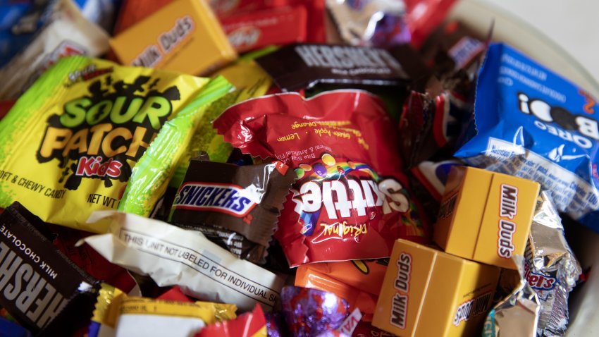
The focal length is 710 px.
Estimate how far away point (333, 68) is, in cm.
35.0
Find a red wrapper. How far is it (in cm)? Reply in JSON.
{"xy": [331, 173], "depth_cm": 30.3}
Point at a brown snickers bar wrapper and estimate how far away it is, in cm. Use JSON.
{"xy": [232, 204], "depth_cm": 27.9}
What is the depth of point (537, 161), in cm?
30.3
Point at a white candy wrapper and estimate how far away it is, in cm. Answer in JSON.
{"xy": [184, 261], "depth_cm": 28.6}
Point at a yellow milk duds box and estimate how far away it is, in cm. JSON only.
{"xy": [485, 216], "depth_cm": 28.1}
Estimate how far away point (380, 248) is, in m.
0.299
